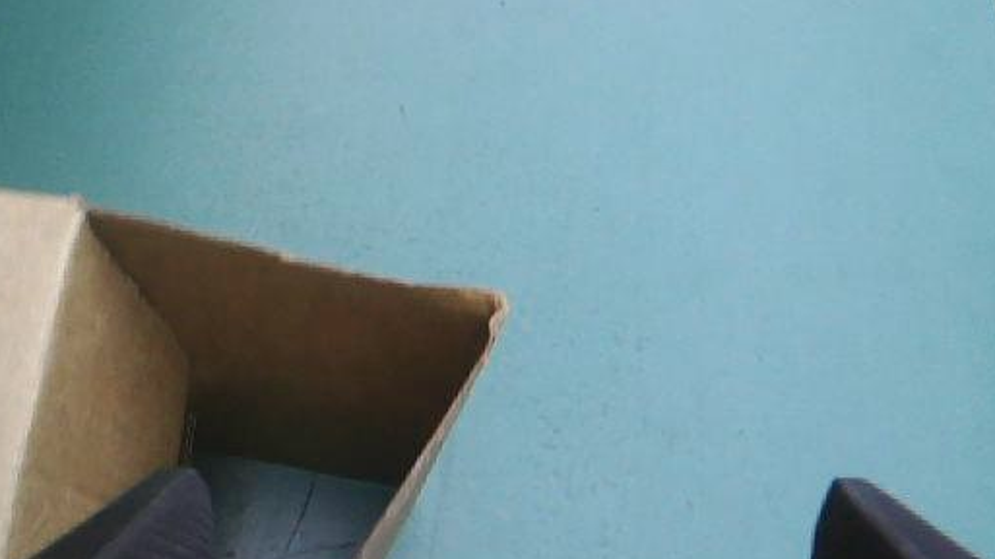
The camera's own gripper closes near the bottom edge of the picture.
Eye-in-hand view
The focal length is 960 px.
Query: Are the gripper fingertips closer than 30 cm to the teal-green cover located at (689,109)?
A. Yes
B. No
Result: B
